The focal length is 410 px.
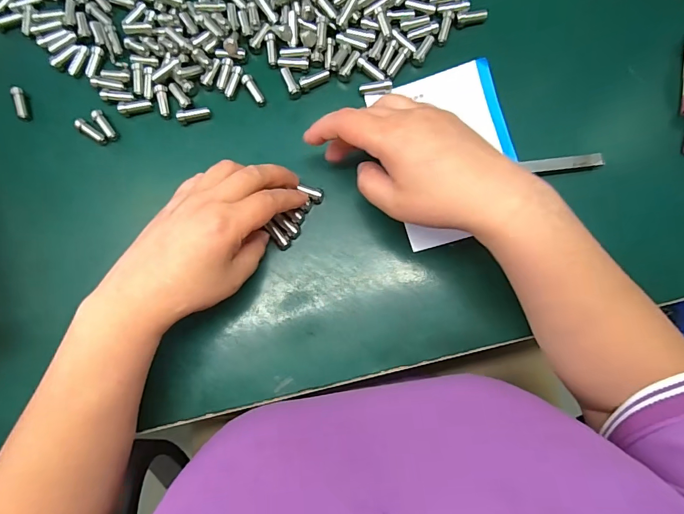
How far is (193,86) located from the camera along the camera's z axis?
343 millimetres

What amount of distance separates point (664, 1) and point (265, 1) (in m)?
0.343

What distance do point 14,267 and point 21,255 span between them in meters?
0.011

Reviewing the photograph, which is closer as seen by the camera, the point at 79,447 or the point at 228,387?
the point at 79,447

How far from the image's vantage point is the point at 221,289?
0.884 feet

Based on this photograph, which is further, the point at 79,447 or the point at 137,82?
the point at 137,82

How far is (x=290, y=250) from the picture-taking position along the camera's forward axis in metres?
0.326

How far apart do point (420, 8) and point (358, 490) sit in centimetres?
37.0

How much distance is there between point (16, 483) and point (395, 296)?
26.5cm

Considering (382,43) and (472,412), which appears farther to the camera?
(382,43)

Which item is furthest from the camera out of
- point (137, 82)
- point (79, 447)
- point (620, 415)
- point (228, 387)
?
point (137, 82)

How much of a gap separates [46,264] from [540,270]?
359 millimetres

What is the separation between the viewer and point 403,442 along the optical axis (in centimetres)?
23.3

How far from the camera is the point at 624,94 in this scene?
0.364 m

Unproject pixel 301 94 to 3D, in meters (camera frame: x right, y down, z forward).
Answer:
(-0.035, -0.137, 0.345)

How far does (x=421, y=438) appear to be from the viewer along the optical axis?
0.234 m

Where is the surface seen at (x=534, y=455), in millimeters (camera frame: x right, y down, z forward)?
(101, 104, 213)

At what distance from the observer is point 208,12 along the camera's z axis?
34.9cm

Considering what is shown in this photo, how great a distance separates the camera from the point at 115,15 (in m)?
0.356

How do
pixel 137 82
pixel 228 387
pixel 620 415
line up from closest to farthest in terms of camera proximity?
pixel 620 415, pixel 228 387, pixel 137 82

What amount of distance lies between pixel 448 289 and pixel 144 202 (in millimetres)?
257

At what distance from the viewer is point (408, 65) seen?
350 mm

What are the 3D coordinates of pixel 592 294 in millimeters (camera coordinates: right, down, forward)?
(154, 23, 253)
